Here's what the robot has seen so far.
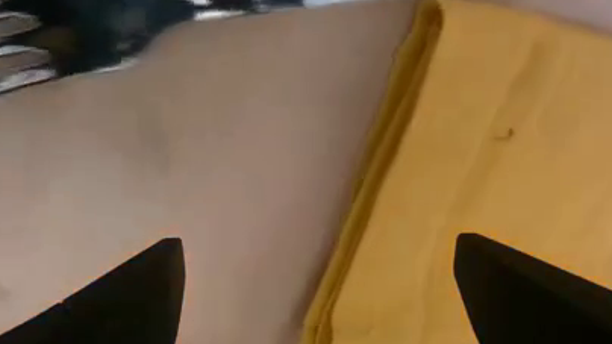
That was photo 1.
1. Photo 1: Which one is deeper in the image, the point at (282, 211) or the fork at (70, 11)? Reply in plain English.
I think the point at (282, 211).
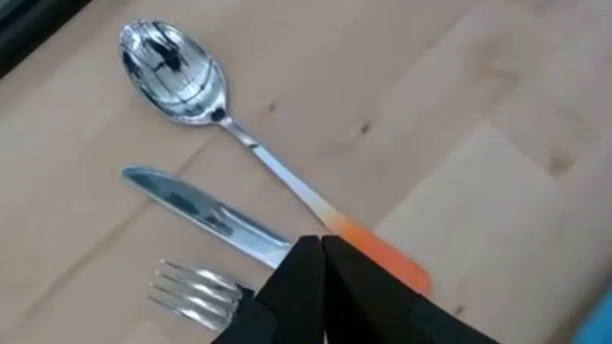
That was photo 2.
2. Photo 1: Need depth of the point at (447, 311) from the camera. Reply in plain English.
Maybe 19.1 cm.
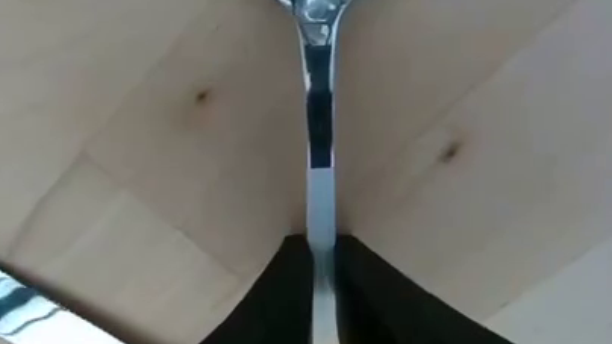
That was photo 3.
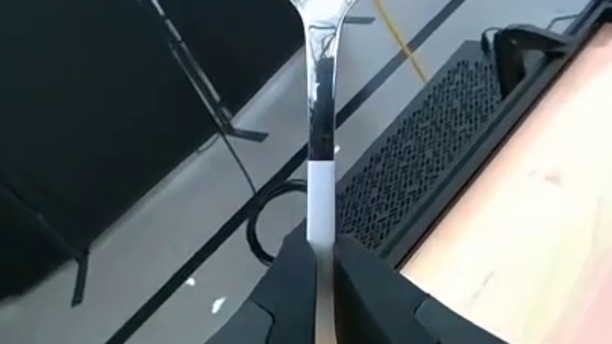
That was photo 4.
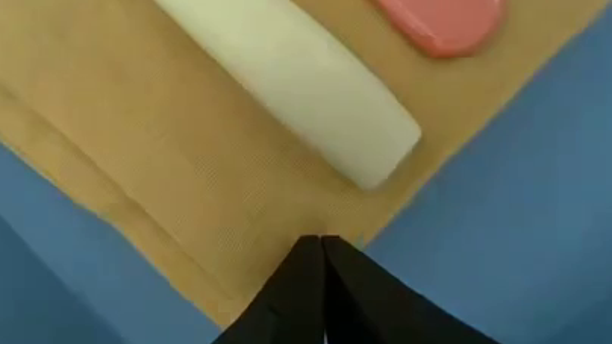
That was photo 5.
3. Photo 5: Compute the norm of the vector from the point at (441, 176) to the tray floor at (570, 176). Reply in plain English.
I'd say 2.9 cm.
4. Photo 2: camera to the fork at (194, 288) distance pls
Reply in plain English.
It's 24.1 cm away.
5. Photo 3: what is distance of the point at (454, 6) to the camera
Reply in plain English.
Depth: 7.5 cm.
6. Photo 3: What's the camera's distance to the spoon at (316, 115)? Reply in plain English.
Roughly 8.3 cm.
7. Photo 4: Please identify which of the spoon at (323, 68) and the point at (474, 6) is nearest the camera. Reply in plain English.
The spoon at (323, 68) is nearer the lens.
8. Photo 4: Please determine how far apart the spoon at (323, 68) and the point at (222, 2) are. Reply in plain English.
About 208.7 cm.
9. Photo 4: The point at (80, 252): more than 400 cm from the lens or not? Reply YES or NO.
NO.
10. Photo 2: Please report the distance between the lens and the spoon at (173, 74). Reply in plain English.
I'd say 25.7 cm.
